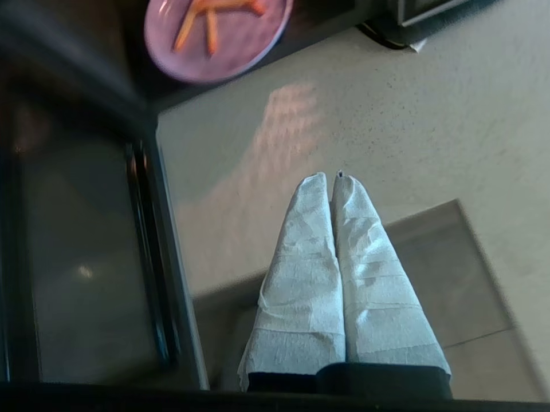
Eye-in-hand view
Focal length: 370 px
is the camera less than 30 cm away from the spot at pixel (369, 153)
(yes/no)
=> No.
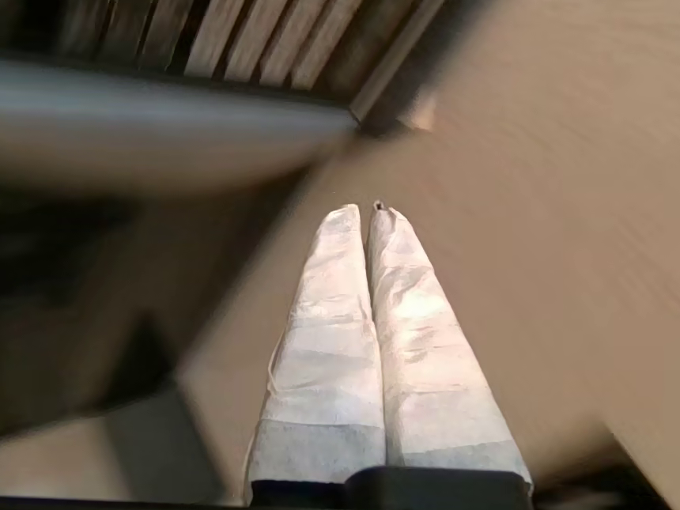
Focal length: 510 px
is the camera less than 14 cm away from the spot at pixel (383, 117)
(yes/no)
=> No.
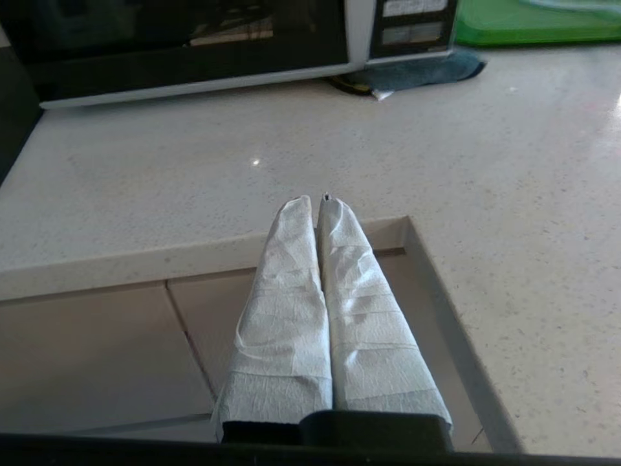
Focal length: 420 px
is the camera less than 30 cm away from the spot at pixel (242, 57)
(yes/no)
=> No.
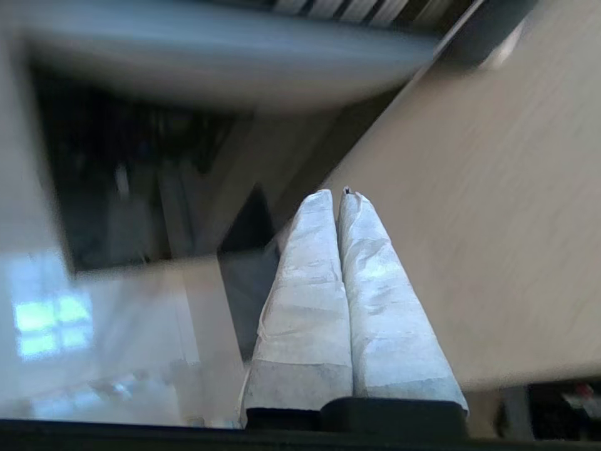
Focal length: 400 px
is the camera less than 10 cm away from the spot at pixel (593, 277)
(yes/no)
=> No.
